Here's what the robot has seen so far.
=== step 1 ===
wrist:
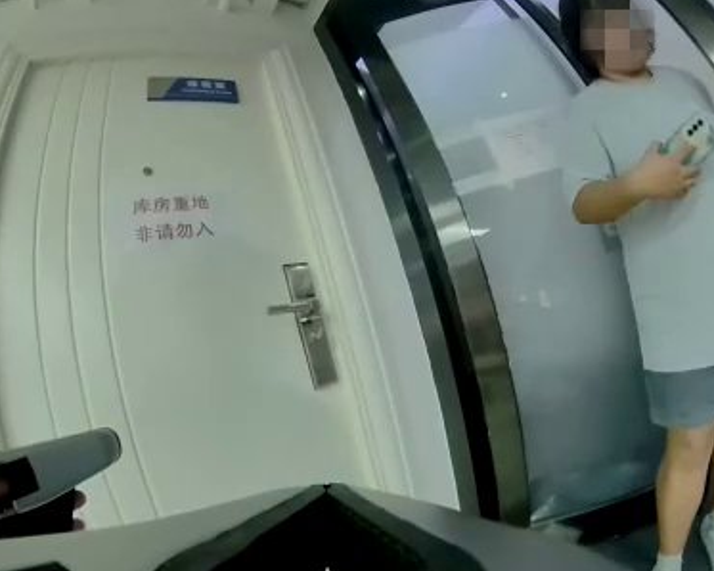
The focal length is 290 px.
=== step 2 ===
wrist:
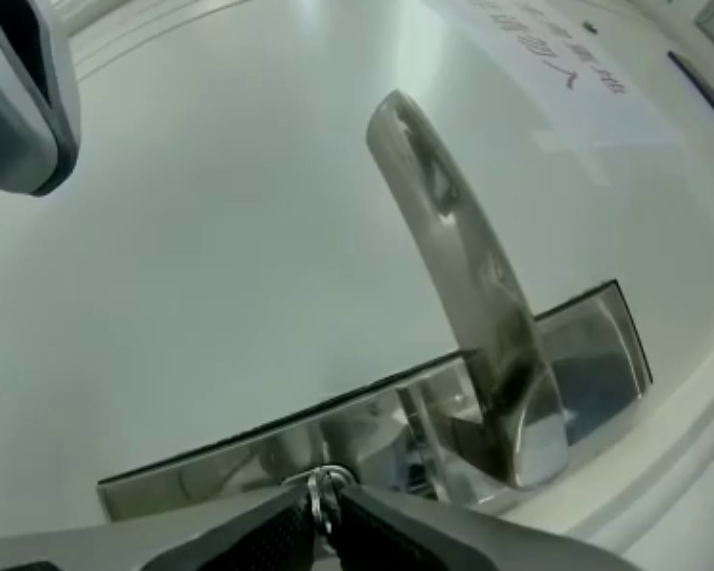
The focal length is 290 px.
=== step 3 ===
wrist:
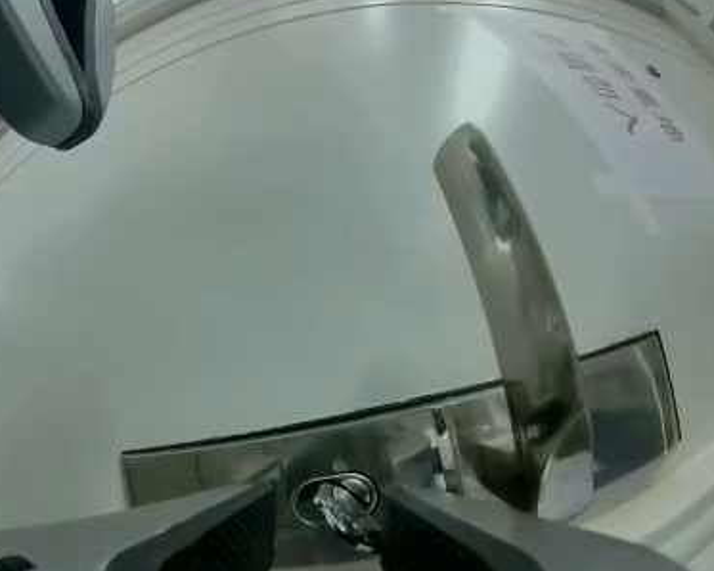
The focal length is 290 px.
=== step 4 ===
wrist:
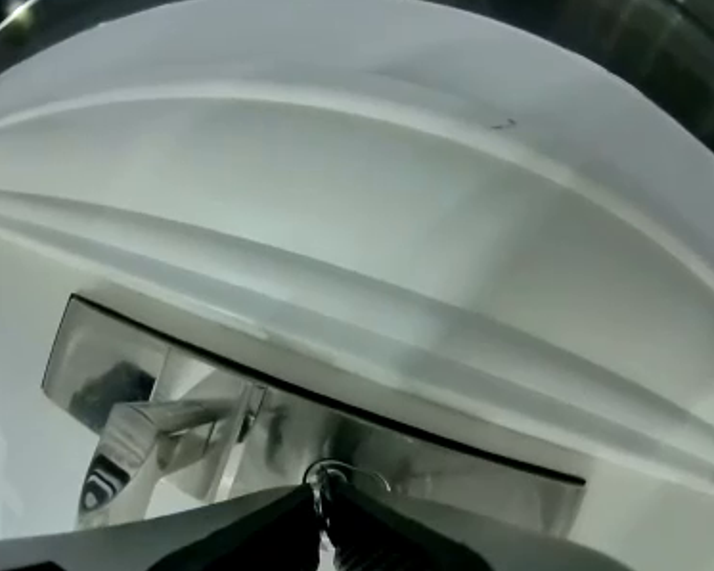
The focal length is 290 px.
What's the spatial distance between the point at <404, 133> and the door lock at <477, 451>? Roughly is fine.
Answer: My estimate is 150 millimetres.
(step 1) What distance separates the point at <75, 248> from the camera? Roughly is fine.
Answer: About 472 millimetres from the camera.
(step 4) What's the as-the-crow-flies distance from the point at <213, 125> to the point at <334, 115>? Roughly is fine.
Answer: Roughly 58 millimetres.
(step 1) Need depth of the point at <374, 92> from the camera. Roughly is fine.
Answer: Around 1069 millimetres.
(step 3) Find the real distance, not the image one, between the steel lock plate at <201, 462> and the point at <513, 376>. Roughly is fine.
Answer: Just about 154 millimetres.
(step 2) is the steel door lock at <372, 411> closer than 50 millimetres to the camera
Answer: nope
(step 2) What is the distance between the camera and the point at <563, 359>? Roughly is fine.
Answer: Roughly 138 millimetres from the viewpoint.
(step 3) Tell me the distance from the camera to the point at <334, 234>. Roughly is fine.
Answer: Around 174 millimetres.
